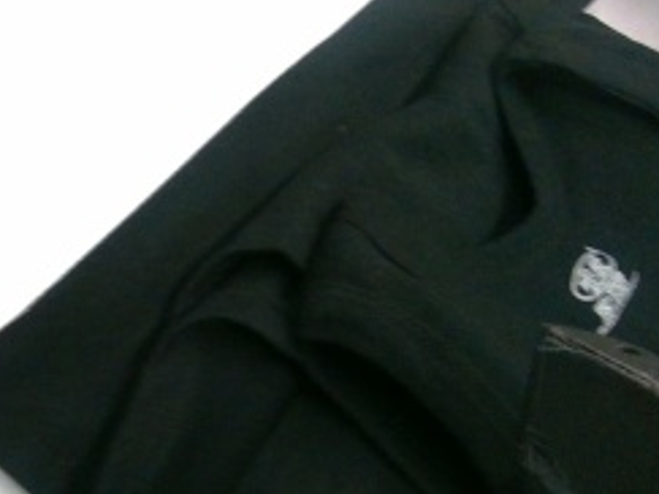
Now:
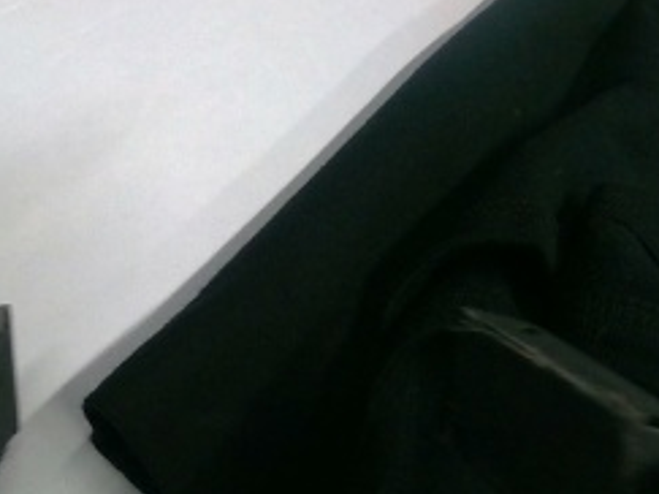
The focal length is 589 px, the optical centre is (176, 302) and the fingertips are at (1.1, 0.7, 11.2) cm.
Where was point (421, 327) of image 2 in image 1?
[193, 319]
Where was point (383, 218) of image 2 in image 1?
[195, 234]
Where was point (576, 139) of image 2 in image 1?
[350, 155]
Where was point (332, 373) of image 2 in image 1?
[134, 360]
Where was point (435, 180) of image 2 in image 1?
[246, 197]
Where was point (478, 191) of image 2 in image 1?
[262, 207]
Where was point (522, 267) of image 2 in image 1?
[283, 267]
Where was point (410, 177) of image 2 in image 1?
[226, 197]
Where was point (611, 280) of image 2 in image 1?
[334, 273]
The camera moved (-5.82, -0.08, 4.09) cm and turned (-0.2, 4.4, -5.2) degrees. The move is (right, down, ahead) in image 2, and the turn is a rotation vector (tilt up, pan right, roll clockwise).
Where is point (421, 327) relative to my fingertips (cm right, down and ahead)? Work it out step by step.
Match in image 1: (193, 319)
Lens distortion: small
With the camera's turn undone = (193, 319) rotated by (0.2, -4.4, 5.2) degrees = (146, 316)
Shift in x = 146 - 421 = -275 px
Pixels from centre = 146 - 176 = -30 px
Depth = (focal length * move right - pixels from centre * move ahead) / shift = (589 * (-5.82) - (-30) * 4.09) / (-275) = (-3427.98 - (-122.7)) / (-275) = -3305.28 / (-275) = 12.0 cm
Right of the camera = (x - centre x) * depth / focal length = (421 - 176) * 12.0 / 589 = 5.0 cm
Down from the camera = (y - centre y) * depth / focal length = (327 - 302) * 12.0 / 589 = 0.5 cm
Offset = (right, down, depth) - fingertips = (5.0, 0.5, 12.0) - (1.1, 0.7, 11.2) = (3.9, -0.2, 0.8) cm
Would the fingertips close on that exact spot? maybe
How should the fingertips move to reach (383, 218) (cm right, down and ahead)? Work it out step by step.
Match in image 1: (195, 234)
Lens distortion: small
With the camera's turn undone = (195, 234) rotated by (0.2, -4.4, 5.2) degrees = (156, 232)
Shift in x = 156 - 383 = -227 px
Pixels from centre = 156 - 176 = -20 px
Depth = (focal length * move right - pixels from centre * move ahead) / shift = (589 * (-5.82) - (-20) * 4.09) / (-227) = (-3427.98 - (-81.8)) / (-227) = -3346.18 / (-227) = 14.7 cm
Right of the camera = (x - centre x) * depth / focal length = (383 - 176) * 14.7 / 589 = 5.2 cm
Down from the camera = (y - centre y) * depth / focal length = (218 - 302) * 14.7 / 589 = -2.1 cm
Offset = (right, down, depth) - fingertips = (5.2, -2.1, 14.7) - (1.1, 0.7, 11.2) = (4.1, -2.8, 3.5) cm
Would the fingertips close on that exact spot? no
